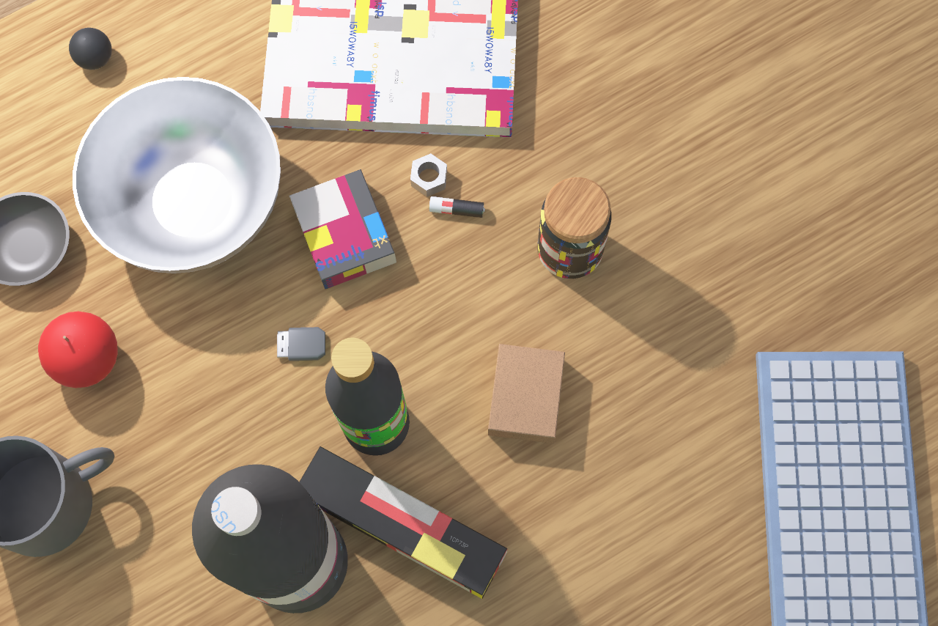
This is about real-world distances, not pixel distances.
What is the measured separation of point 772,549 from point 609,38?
509mm

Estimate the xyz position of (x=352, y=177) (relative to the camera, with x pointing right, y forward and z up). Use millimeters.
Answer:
(-108, 1260, 125)

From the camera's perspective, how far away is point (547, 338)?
4.080 ft

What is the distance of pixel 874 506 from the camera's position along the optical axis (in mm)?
1180

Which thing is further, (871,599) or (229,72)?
(229,72)

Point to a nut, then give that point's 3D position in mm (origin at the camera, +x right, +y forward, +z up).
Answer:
(424,165), at (-42, 1282, 138)

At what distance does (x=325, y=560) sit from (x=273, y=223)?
1.205 ft

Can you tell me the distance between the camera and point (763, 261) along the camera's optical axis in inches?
49.69

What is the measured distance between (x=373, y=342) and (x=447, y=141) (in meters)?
0.209

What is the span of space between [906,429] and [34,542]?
2.466 feet

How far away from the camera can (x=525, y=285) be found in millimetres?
1258

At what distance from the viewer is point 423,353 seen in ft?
4.071

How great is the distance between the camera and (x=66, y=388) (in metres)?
1.236

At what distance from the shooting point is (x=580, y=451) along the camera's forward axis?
121.4cm

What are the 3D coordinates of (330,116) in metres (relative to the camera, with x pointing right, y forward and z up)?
(-0.130, 1.283, 0.184)

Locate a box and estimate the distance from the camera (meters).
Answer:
(403, 523), 1.162 meters

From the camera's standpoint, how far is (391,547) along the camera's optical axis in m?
1.180

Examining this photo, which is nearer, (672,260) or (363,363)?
(363,363)

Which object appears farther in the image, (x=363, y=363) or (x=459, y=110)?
(x=459, y=110)
